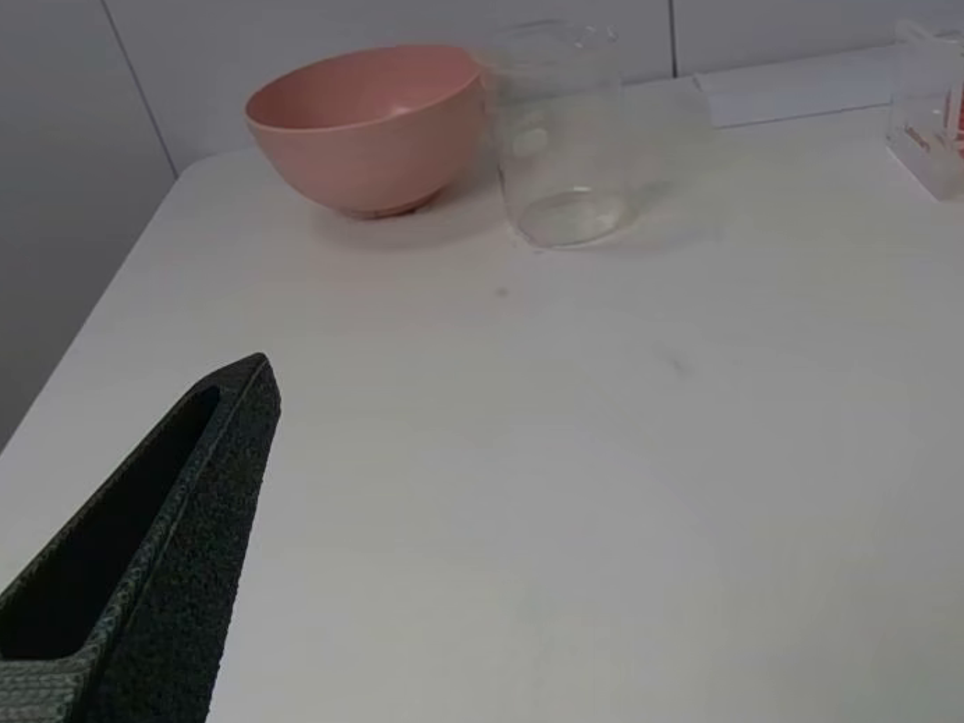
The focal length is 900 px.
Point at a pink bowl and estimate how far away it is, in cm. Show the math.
Position in the image: (347, 152)
Endpoints: (259, 147), (482, 119)
Span in pixels = √((482 - 259)² + (147 - 119)²) = 225 px
True span ≈ 12.9 cm
Distance = focal length · true span / span in pixels = 900 · 12.9 / 225 = 51.6 cm
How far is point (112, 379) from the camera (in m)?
0.458
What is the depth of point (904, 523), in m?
0.318
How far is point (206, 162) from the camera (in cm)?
66.0
